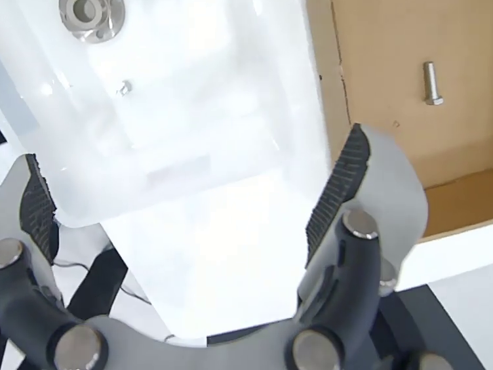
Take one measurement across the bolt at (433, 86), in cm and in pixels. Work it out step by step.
True span ≈ 4.1 cm
Edges: (432, 61), (434, 105)
Span in the image = √((434 − 432)² + (105 − 61)²) = 44 px
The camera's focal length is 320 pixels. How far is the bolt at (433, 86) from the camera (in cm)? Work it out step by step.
Distance from the camera = focal length × true span / span in the image = 320 × 4.1 / 44 = 29.8 cm
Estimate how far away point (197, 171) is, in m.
0.26
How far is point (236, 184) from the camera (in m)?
0.35
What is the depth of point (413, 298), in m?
0.93
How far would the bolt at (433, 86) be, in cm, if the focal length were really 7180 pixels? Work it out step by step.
Distance from the camera = focal length × true span / span in the image = 7180 × 4.1 / 44 = 669.0 cm
